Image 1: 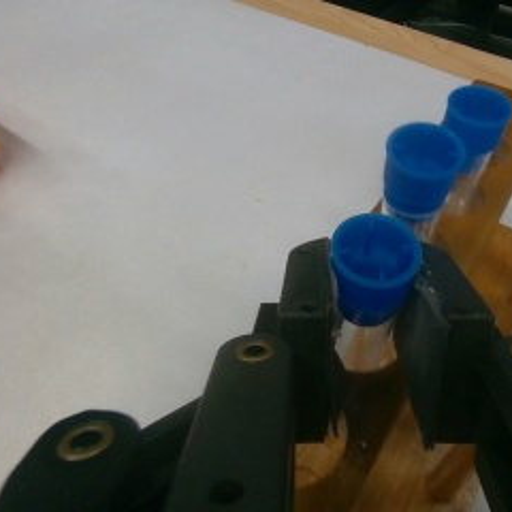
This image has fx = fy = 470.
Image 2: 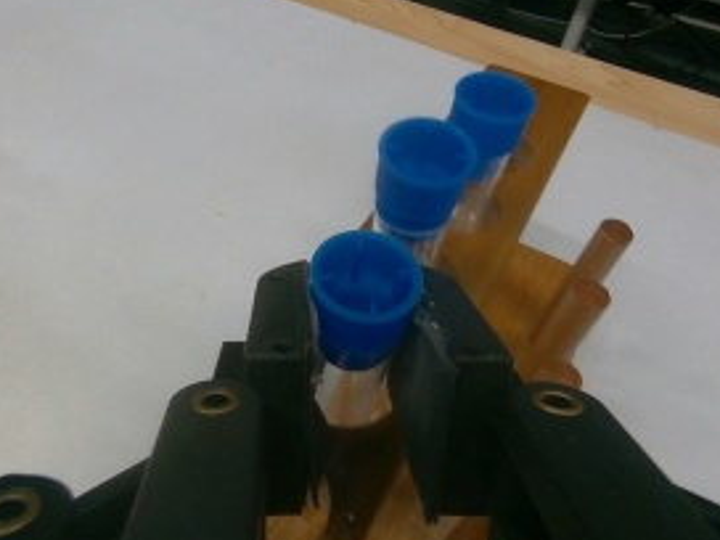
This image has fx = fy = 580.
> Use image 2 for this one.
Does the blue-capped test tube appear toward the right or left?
right
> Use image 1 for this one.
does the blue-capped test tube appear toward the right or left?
right
